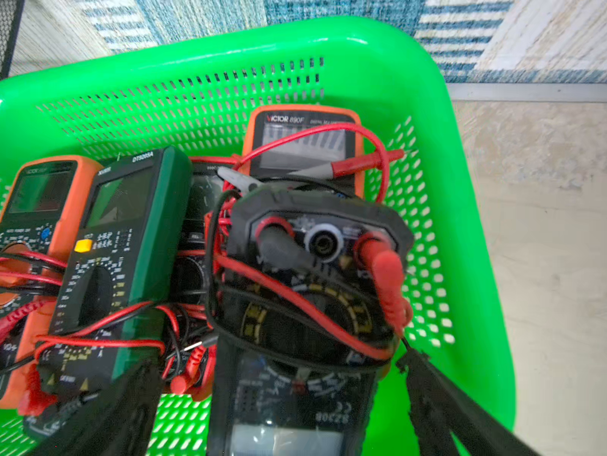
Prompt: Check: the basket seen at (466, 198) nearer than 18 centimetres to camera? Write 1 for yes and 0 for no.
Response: 1

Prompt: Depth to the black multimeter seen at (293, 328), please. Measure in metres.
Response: Roughly 0.094 metres.

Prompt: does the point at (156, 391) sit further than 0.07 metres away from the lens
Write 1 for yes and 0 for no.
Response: 1

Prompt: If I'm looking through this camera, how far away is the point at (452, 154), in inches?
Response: Roughly 5.9 inches from the viewpoint.

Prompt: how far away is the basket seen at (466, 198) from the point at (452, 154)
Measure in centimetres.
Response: Looks like 2.5 centimetres.

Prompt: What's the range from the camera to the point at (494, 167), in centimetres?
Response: That's 25.0 centimetres.

